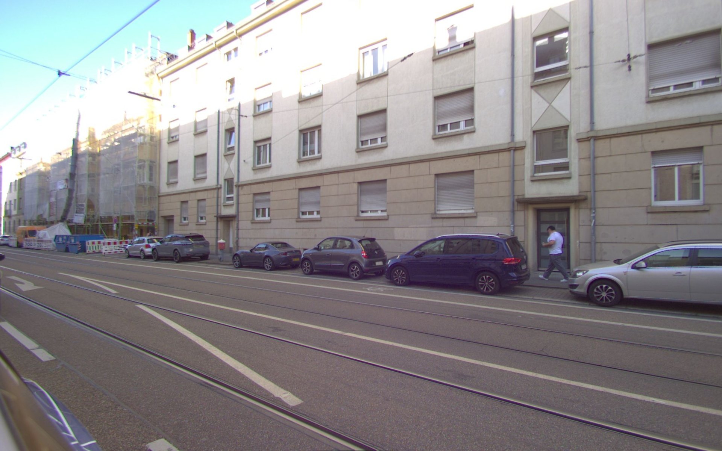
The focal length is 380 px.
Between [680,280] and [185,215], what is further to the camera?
[185,215]

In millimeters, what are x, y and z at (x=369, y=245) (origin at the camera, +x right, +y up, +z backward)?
(498, -769, -13792)

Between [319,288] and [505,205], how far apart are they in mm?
7620

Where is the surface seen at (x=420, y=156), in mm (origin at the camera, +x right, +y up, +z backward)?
(2765, 2796, -16009)

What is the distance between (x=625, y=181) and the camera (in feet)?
38.3

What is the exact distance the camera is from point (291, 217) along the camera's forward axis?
21103 millimetres

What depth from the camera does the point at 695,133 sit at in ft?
35.0

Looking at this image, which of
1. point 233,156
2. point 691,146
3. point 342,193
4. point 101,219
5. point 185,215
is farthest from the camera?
point 101,219

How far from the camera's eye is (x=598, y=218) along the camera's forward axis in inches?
475

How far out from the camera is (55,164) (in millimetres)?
43731

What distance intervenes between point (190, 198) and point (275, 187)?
32.0 ft

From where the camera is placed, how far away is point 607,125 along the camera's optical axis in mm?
11986

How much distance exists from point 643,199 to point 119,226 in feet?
115

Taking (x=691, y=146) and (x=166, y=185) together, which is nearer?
(x=691, y=146)

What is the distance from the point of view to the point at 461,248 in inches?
443

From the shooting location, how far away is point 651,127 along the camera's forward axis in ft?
36.9

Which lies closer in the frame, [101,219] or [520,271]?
[520,271]

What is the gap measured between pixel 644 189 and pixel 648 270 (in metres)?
4.41

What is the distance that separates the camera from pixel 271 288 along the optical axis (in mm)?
10611

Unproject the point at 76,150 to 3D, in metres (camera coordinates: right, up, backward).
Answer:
(-28.56, 7.35, -38.48)

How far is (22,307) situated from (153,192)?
26493 mm

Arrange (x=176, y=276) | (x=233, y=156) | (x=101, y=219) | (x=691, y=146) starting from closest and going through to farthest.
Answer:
1. (x=691, y=146)
2. (x=176, y=276)
3. (x=233, y=156)
4. (x=101, y=219)

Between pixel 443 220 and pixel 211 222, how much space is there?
17496mm
